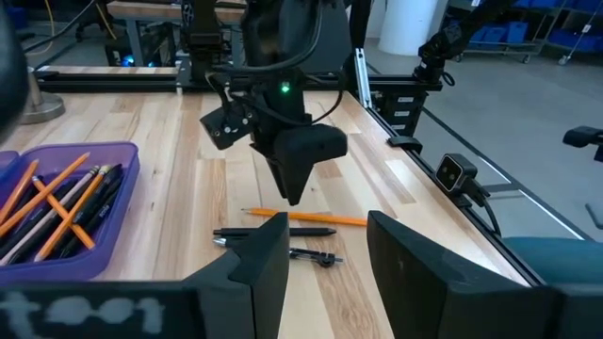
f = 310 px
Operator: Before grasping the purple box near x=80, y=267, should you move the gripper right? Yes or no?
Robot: no
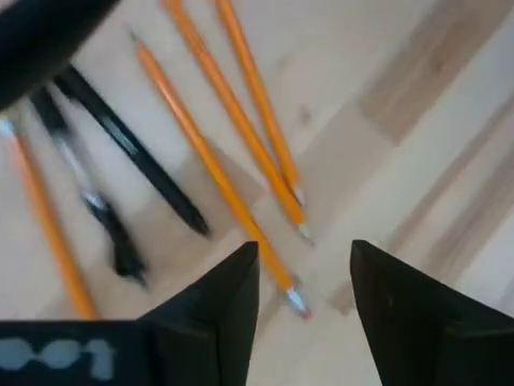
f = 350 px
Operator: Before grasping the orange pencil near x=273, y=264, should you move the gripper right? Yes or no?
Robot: no
